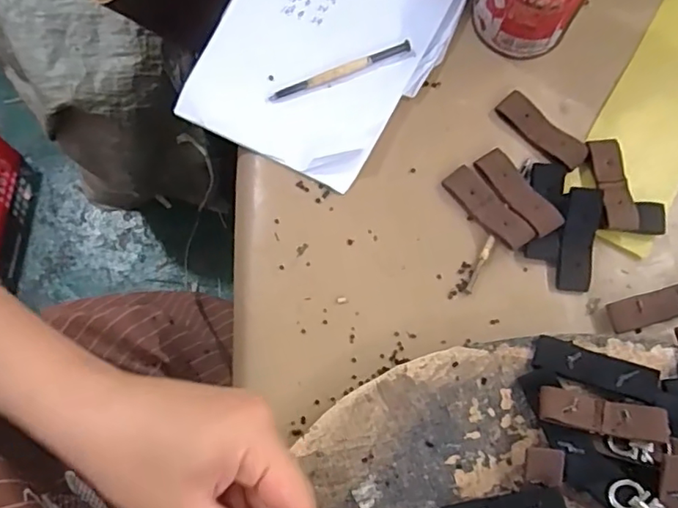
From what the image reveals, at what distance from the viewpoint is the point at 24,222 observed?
112.3cm

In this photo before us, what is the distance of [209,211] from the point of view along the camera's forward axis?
107.1 centimetres

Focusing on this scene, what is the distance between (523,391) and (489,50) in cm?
22.7

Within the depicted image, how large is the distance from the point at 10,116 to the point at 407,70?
3.697ft

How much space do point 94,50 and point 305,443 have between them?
0.676m

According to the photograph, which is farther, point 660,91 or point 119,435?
point 660,91

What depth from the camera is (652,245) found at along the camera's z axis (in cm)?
36.5

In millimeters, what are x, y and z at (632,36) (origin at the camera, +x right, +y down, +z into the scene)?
(196, -143, 413)

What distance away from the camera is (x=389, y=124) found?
38.1 cm

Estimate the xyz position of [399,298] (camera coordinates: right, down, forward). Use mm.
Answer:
(36, 29, 346)

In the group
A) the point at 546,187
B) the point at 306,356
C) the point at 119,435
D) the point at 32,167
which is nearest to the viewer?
the point at 119,435

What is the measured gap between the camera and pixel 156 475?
210 mm

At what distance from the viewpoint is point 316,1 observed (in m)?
0.401

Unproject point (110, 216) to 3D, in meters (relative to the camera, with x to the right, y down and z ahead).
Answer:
(-0.456, -0.071, 1.109)

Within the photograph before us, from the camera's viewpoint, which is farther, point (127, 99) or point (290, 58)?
point (127, 99)

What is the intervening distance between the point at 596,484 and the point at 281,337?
18.9 cm

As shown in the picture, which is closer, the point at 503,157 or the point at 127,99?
the point at 503,157

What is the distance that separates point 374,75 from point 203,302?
0.709 feet

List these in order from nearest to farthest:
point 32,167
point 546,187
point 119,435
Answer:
point 119,435 < point 546,187 < point 32,167

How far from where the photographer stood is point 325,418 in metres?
0.307

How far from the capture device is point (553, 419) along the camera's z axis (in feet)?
0.965

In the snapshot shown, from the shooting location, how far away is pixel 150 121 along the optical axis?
816mm

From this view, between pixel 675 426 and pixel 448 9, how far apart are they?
0.956ft
